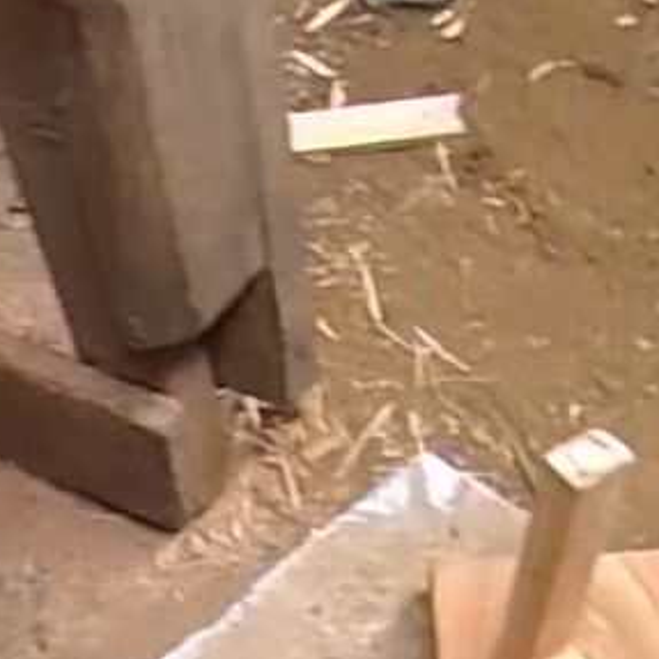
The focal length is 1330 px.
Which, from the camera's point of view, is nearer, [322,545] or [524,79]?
[322,545]

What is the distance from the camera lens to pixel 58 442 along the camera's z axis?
0.733m

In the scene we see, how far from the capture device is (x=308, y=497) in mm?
760

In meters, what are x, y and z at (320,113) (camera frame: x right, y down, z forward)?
(-0.007, -0.159, 0.983)

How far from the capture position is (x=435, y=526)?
0.662m

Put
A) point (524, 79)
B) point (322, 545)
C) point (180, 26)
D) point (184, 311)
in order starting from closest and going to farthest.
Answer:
point (180, 26)
point (184, 311)
point (322, 545)
point (524, 79)

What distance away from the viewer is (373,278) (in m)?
0.887

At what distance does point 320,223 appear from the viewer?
91.8 cm

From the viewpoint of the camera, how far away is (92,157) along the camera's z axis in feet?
1.820

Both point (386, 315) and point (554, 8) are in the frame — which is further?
point (554, 8)

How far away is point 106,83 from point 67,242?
0.119 m

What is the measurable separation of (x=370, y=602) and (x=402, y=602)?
0.59 inches

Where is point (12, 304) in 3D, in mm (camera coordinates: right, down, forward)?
(-209, -17, 862)

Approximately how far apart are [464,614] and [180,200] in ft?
0.751

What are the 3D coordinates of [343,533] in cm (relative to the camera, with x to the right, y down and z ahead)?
(0.6, 10.1, 65.7)

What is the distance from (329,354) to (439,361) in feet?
0.226

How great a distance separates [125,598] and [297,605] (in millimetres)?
130

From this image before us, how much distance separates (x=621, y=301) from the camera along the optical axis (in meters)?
0.874

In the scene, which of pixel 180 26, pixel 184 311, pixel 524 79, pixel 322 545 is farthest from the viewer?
pixel 524 79

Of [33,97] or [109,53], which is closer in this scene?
[109,53]

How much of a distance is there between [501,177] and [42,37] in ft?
1.605

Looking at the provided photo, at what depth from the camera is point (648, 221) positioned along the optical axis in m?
0.915

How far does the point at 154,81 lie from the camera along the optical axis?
51.2 centimetres
